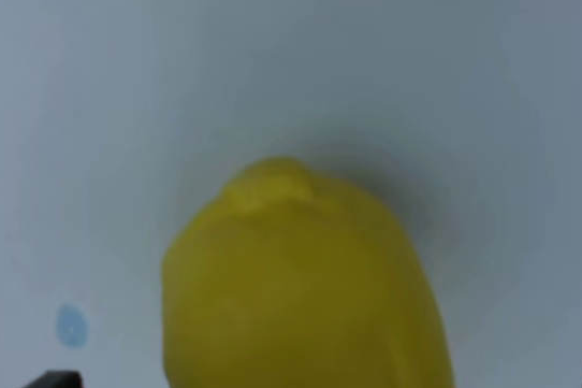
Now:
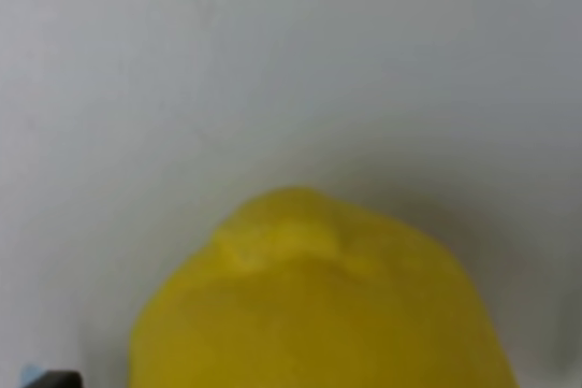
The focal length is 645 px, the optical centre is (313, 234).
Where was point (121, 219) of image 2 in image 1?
[128, 185]
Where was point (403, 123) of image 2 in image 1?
[346, 112]
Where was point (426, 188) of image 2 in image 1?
[365, 164]
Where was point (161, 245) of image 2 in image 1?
[158, 207]
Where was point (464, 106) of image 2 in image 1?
[392, 101]
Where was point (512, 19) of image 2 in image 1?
[426, 37]
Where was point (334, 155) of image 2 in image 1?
[294, 136]
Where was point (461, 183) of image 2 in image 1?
[391, 160]
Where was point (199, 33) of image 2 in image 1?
[192, 41]
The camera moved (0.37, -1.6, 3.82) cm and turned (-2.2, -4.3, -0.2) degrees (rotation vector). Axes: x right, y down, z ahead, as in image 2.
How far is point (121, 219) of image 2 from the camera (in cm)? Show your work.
Match in image 1: (128, 185)
Lens distortion: small
Corrected for the turn = (128, 185) rotated by (2.2, 4.3, 0.2) degrees = (179, 161)
Parallax in x = 179 - 121 = 58 px
Pixels from centre = 179 - 313 = -134 px
Depth = (focal length * move right - pixels from centre * move ahead) / parallax = (645 * 0.37 - (-134) * 3.82) / 58 = (238.65 - (-511.88)) / 58 = 750.53 / 58 = 12.9 cm
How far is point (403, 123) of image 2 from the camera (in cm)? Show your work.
Match in image 1: (346, 112)
Lens distortion: small
Corrected for the turn = (346, 112) rotated by (2.2, 4.3, 0.2) degrees = (396, 85)
Parallax in y = 85 - 123 = -38 px
Pixels from centre = 85 - 234 = -149 px
Depth = (focal length * move down - pixels from centre * move ahead) / parallax = (645 * (-1.6) - (-149) * 3.82) / (-38) = (-1032 - (-569.18)) / (-38) = -462.82 / (-38) = 12.2 cm
